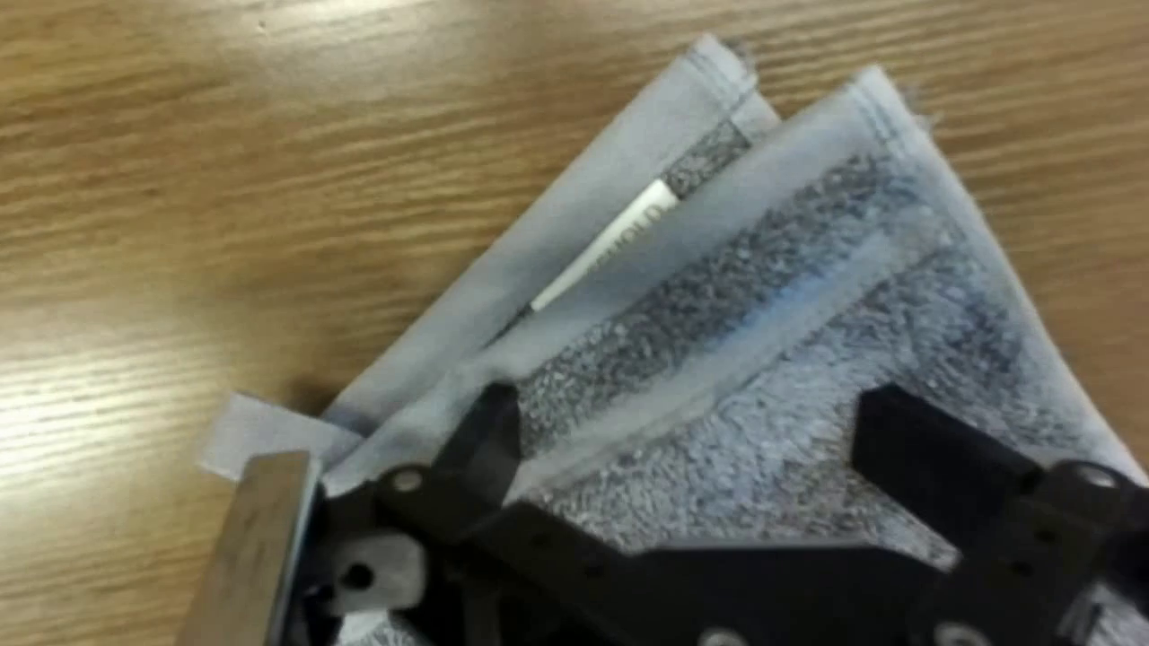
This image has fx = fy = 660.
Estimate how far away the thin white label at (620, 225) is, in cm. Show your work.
True size: about 3.5 cm
Edges: (550, 282), (670, 187)
Apparent size = sqrt((670 - 550)^2 + (282 - 187)^2) = 153 px
Depth = focal length * true size / apparent size = 660 * 3.5 / 153 = 15.1 cm
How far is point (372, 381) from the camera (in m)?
0.16
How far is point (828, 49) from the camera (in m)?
0.15
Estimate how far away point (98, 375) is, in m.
0.17
